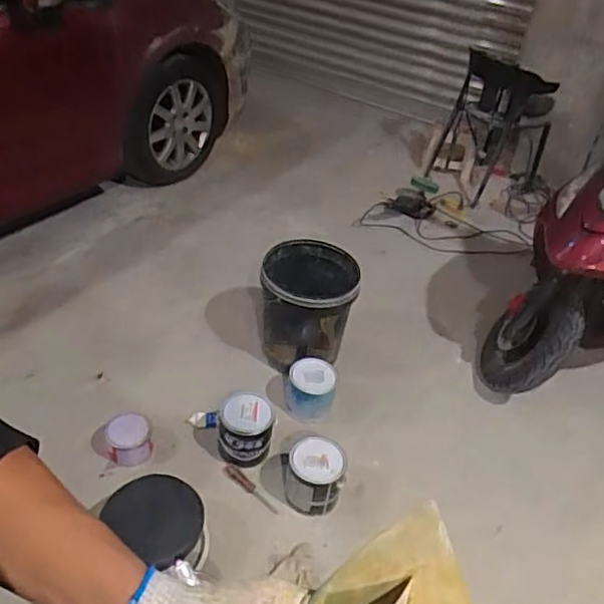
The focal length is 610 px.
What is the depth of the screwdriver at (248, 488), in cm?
168.8
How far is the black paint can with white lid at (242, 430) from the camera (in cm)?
172.5
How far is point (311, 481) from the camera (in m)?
1.579
